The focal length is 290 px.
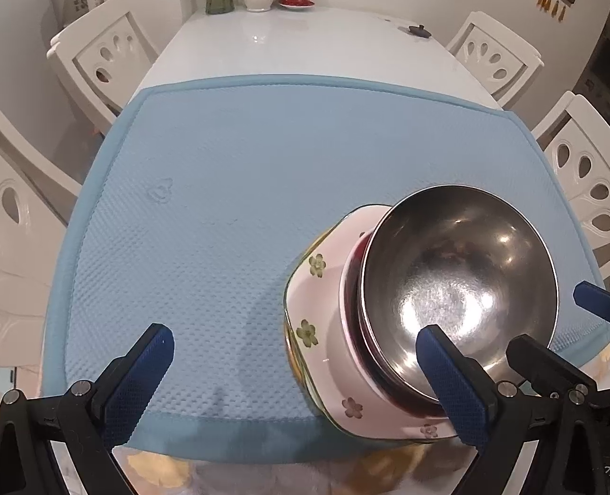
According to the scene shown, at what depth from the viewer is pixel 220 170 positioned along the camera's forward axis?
285 millimetres

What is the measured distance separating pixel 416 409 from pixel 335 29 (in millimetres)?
748

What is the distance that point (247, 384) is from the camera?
193 mm

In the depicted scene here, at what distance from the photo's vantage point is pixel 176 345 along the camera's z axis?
0.656ft

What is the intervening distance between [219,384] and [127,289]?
4.45 inches

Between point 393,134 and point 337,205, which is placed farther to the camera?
point 393,134

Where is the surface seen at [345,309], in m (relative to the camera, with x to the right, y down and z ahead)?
(0.020, 0.030, 0.138)

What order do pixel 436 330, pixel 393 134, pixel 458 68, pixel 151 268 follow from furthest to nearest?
pixel 458 68 → pixel 393 134 → pixel 151 268 → pixel 436 330

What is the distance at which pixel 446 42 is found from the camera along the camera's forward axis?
780mm

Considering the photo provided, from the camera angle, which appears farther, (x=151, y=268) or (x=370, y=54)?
(x=370, y=54)

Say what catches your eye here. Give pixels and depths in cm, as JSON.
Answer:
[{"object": "white table", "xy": [296, 41], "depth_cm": 49.3}, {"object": "pink square flowered plate", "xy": [324, 306], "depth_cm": 17.5}, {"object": "blue mat", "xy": [211, 211], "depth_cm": 26.0}, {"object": "small dark lid", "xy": [419, 29], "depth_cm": 63.4}]

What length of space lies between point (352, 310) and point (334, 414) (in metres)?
0.06

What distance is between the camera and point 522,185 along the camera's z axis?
13.32 inches

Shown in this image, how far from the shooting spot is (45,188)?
27.4cm

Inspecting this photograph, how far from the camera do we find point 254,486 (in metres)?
0.16

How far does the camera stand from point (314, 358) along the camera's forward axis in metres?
0.16

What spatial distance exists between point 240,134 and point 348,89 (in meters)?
0.19

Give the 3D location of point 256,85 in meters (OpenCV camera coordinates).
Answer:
(-0.069, -0.235, 0.371)
